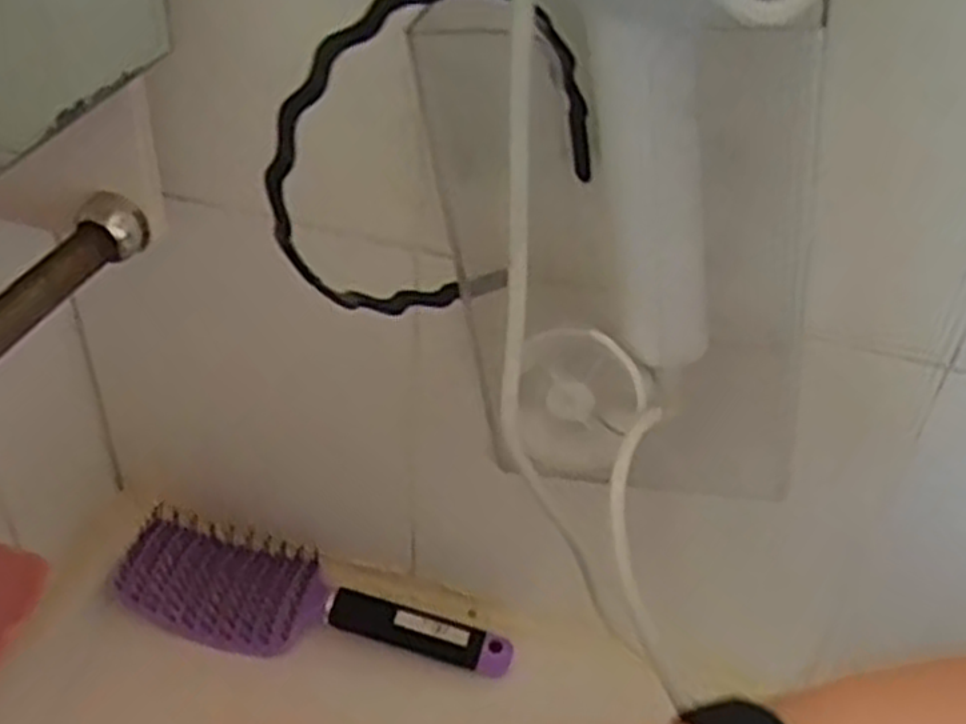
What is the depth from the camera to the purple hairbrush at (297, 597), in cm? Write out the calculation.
Edges: (123, 554), (509, 670)
True span across the line of sight: about 25.0 cm
Apparent span = sqrt((509 - 123)^2 + (670 - 554)^2) = 403 px
Focal length: about 1020 px
Depth = focal length * true span / apparent span = 1020 * 25.0 / 403 = 63.3 cm
